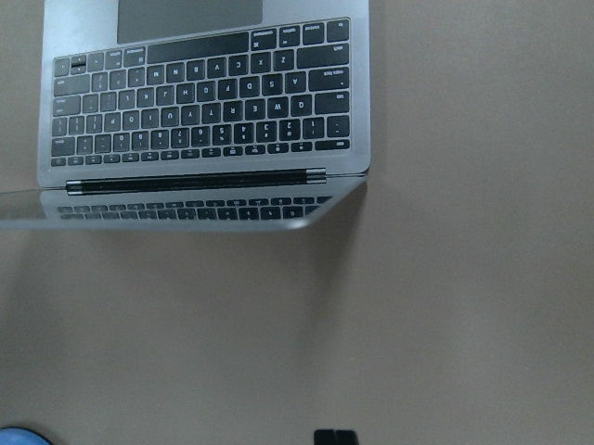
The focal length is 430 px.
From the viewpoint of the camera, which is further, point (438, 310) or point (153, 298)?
point (153, 298)

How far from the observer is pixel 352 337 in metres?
0.321

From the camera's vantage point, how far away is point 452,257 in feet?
1.004

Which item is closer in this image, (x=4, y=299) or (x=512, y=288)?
(x=512, y=288)

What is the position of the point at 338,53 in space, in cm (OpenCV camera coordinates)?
(3.1, -12.8, 32.8)

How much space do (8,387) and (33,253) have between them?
12.9 cm

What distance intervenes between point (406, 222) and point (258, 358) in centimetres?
15.6

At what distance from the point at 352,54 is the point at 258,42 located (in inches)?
3.04

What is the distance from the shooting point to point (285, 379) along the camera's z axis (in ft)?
1.090

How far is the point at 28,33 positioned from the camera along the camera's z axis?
0.417 metres

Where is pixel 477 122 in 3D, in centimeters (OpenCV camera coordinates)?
(12.8, -7.0, 30.6)

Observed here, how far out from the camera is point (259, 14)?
0.346 meters

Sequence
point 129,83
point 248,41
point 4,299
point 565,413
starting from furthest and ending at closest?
point 4,299 → point 129,83 → point 248,41 → point 565,413

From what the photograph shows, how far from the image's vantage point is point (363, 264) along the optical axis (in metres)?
0.322

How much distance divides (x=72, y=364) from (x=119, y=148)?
19.8 cm

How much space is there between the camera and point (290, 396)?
33.0 centimetres

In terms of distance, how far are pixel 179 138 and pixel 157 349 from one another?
0.178 metres

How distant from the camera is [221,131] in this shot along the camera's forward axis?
348 millimetres

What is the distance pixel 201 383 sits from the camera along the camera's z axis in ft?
1.149

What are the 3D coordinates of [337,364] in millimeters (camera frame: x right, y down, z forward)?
(29, 108, 323)

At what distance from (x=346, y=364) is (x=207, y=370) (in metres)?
0.115

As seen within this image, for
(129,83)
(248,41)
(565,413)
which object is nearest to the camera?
(565,413)

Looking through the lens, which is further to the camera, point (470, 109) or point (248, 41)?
point (248, 41)
